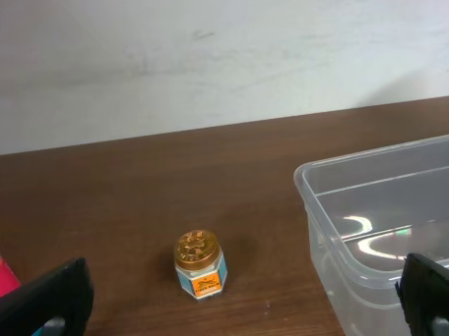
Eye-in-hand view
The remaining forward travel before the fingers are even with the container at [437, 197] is 0.20 metres.
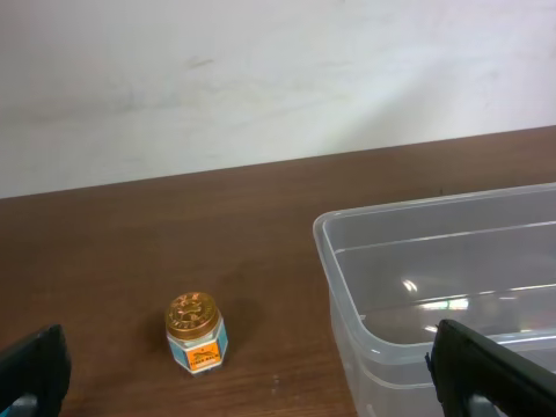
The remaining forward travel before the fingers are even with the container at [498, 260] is 0.21 metres.
